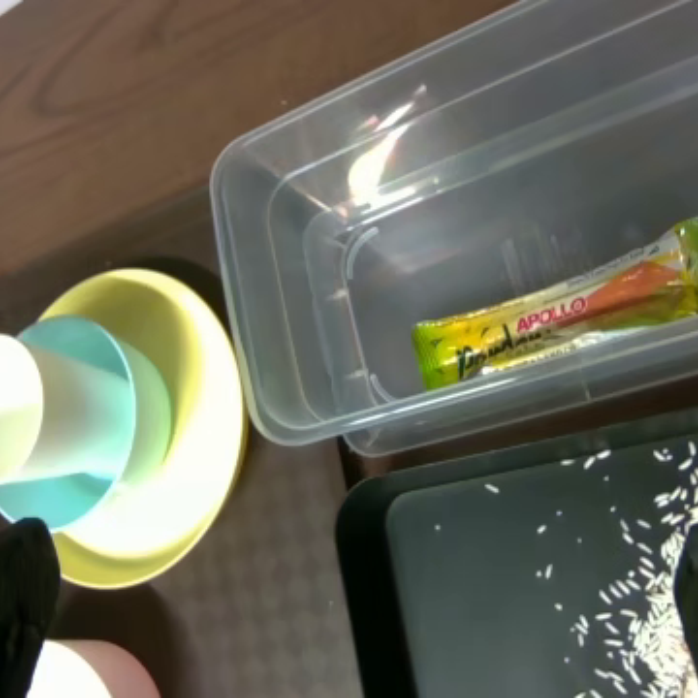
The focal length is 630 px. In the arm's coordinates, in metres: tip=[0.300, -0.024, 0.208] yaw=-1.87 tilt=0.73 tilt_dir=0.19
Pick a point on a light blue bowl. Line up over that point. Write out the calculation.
Light blue bowl: at (57, 501)
Spot straight below the gripper: (539, 508)
Gap right in the image ≈ -0.259 m
Gap up in the image ≈ -0.001 m
Image right, in the arm's axes = (cos(yaw), sin(yaw)) = (cos(-1.87), sin(-1.87)) = (-0.295, -0.956)
Image up, in the arm's axes = (-sin(yaw), cos(yaw)) = (0.956, -0.295)
Move = gap right · image right + gap up · image up = -0.259 · (-0.295, -0.956) + (-0.001) · (0.956, -0.295) = (0.075, 0.248) m
Target = tip + move = (0.300, -0.024) + (0.075, 0.248) = (0.375, 0.224) m
Distance to move = √(0.075² + 0.248²) = 0.259 m
Lined up before the move (within 0.02 m)? 0.259 ≥ 0.02, so no
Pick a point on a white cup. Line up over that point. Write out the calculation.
White cup: at (35, 410)
Spot straight below the gripper: (539, 508)
Gap right in the image ≈ -0.220 m
Gap up in the image ≈ 0.044 m
Image right, in the arm's axes = (cos(yaw), sin(yaw)) = (cos(-1.87), sin(-1.87)) = (-0.295, -0.956)
Image up, in the arm's axes = (-sin(yaw), cos(yaw)) = (0.956, -0.295)
Move = gap right · image right + gap up · image up = -0.220 · (-0.295, -0.956) + 0.044 · (0.956, -0.295) = (0.107, 0.197) m
Target = tip + move = (0.300, -0.024) + (0.107, 0.197) = (0.407, 0.173) m
Distance to move = √(0.107² + 0.197²) = 0.224 m
Lined up before the move (within 0.02 m)? 0.224 ≥ 0.02, so no
